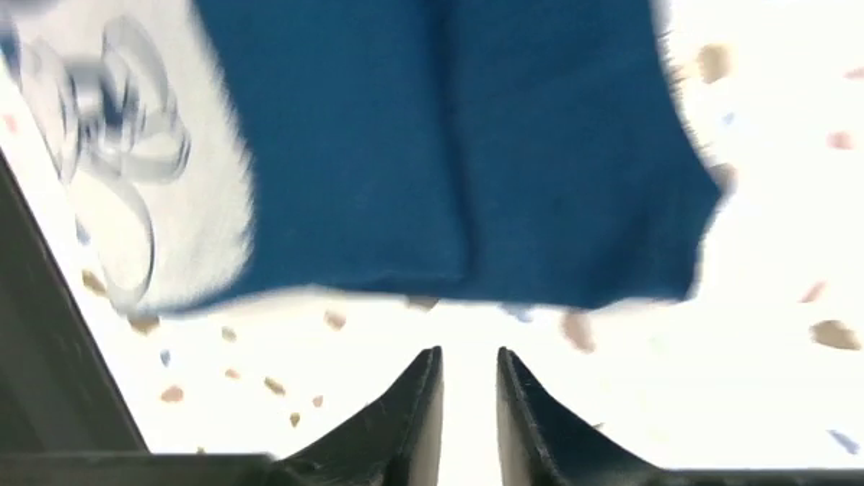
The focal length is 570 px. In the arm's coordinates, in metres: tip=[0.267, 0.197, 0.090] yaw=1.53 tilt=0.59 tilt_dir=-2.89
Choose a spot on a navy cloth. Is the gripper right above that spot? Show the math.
Navy cloth: pixel (463, 133)
Spot straight below the gripper: (509, 276)
Gap right in the image ≈ -0.016 m
Gap up in the image ≈ 0.055 m
Image right, in the arm's axes = (cos(yaw), sin(yaw)) = (cos(1.53), sin(1.53)) = (0.041, 0.999)
Image up, in the arm's axes = (-sin(yaw), cos(yaw)) = (-0.999, 0.041)
Move = gap right × image right + gap up × image up = -0.016 × (0.041, 0.999) + 0.055 × (-0.999, 0.041) = (-0.056, -0.014) m
Goal = tip + move = (0.267, 0.197) + (-0.056, -0.014) = (0.211, 0.183) m
Distance to move = √((-0.056)² + (-0.014)²) = 0.058 m
Lined up (within 0.02 m)? 0.058 ≥ 0.02, so no
